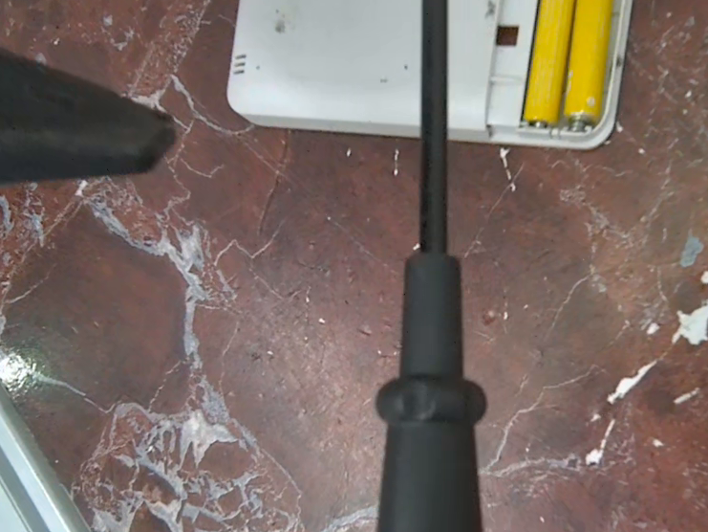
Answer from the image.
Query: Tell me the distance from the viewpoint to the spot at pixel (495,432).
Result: 20.1 cm
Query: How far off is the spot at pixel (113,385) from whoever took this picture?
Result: 26.9 cm
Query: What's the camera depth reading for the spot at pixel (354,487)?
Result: 22.0 cm
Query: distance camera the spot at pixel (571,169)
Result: 19.9 cm
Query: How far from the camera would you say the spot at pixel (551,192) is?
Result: 20.1 cm
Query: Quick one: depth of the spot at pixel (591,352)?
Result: 19.1 cm
